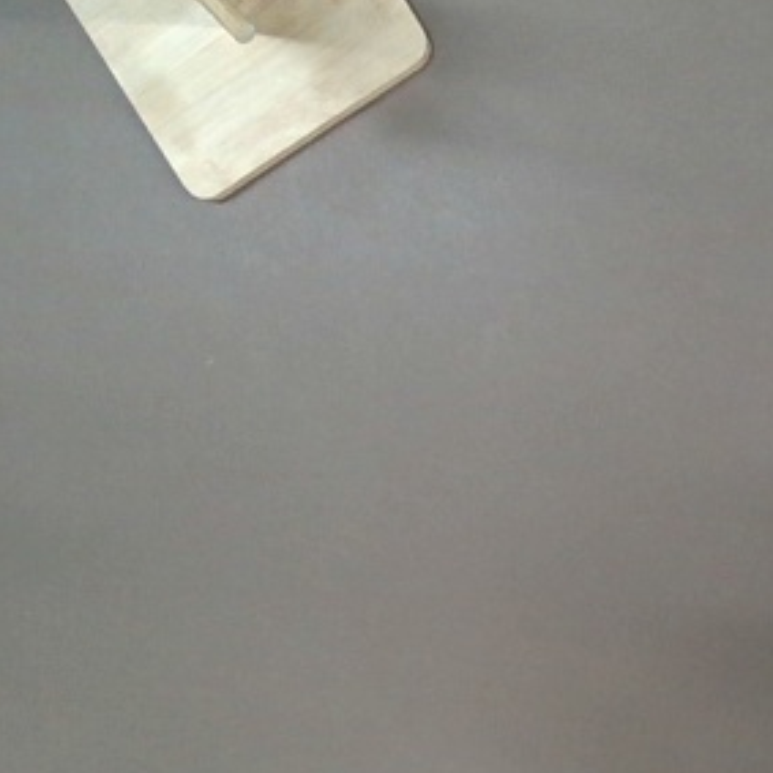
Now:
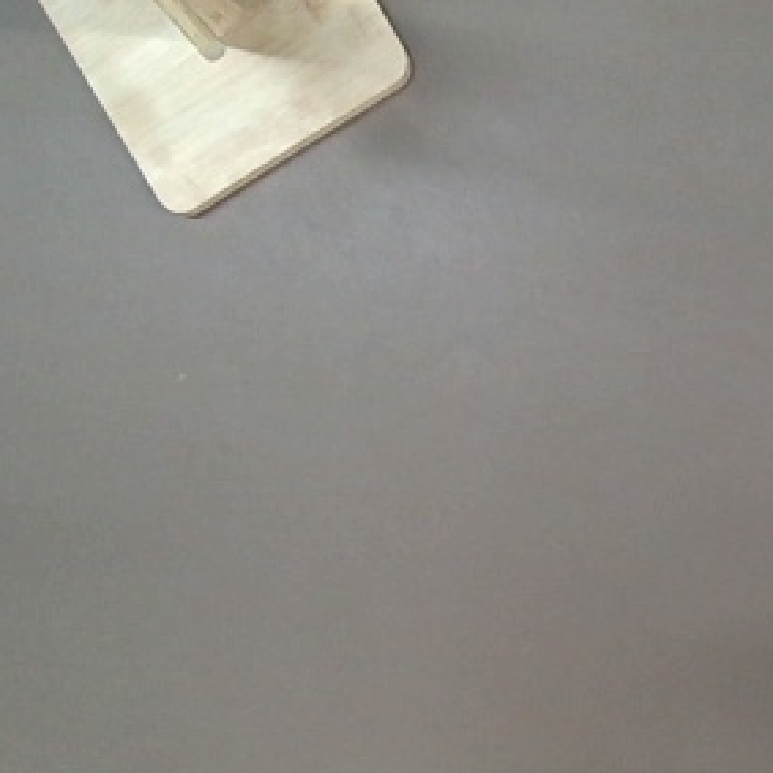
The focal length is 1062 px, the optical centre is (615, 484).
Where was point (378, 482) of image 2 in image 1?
[407, 459]
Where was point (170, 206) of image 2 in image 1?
[195, 191]
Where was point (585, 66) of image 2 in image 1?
[603, 42]
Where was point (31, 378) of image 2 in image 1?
[62, 365]
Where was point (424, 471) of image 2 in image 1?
[453, 447]
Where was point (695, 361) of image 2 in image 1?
[717, 332]
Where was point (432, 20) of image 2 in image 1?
[450, 0]
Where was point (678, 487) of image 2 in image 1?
[704, 457]
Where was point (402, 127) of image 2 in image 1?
[423, 107]
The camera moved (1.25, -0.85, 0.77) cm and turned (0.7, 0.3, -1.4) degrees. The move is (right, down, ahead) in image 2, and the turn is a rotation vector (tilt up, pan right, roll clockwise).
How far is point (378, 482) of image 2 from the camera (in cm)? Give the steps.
Same point in image 1: (407, 459)
Lens distortion: small
Corrected for the turn = (407, 459) rotated by (-0.7, -0.3, 1.4) degrees = (402, 467)
Shift in x = 402 - 378 = 24 px
Pixels from centre = 402 - 615 = -213 px
Depth = (focal length * move right - pixels from centre * move ahead) / shift = (1062 * 1.25 - (-213) * 0.77) / 24 = (1327.5 - (-164.01)) / 24 = 1491.51 / 24 = 62.1 cm
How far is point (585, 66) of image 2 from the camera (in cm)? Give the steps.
Same point in image 1: (603, 42)
Lens distortion: small
Corrected for the turn = (603, 42) rotated by (-0.7, -0.3, 1.4) degrees = (608, 57)
Shift in x = 608 - 585 = 23 px
Pixels from centre = 608 - 615 = -7 px
Depth = (focal length * move right - pixels from centre * move ahead) / shift = (1062 * 1.25 - (-7) * 0.77) / 23 = (1327.5 - (-5.39)) / 23 = 1332.89 / 23 = 58.0 cm
